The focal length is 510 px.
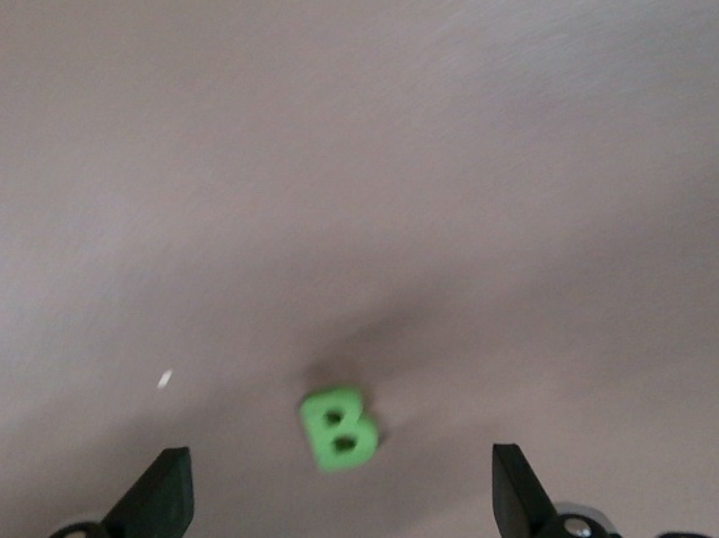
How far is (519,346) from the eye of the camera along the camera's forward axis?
0.640 ft

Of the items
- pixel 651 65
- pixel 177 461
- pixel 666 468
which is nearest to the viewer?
pixel 177 461

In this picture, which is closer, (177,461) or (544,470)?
(177,461)

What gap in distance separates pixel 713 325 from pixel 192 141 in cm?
20.7

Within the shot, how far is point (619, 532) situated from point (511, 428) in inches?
2.63

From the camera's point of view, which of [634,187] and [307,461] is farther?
[307,461]

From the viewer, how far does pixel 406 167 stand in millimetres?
184

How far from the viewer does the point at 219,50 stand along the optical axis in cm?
18.0

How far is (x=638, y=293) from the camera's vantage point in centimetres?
18.8

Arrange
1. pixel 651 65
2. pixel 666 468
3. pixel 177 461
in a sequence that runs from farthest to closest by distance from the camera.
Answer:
pixel 666 468, pixel 651 65, pixel 177 461

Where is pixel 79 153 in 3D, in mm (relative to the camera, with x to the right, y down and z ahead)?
(-103, -43, 190)

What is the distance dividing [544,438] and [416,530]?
0.067m

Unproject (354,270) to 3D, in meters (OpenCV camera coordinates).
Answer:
(-0.002, 0.001, 0.193)

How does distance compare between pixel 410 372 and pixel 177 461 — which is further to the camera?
pixel 410 372

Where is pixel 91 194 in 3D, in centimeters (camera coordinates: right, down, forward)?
(-10.0, -2.8, 19.3)

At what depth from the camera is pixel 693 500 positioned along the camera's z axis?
20.3 cm

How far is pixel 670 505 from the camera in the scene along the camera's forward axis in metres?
0.204

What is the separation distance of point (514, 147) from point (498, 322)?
6.5 cm

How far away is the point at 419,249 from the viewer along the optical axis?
19.0 centimetres

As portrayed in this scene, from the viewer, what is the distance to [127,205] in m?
0.193

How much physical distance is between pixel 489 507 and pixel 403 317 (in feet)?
0.293

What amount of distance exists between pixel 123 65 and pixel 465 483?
0.207 m

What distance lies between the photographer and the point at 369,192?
187 mm
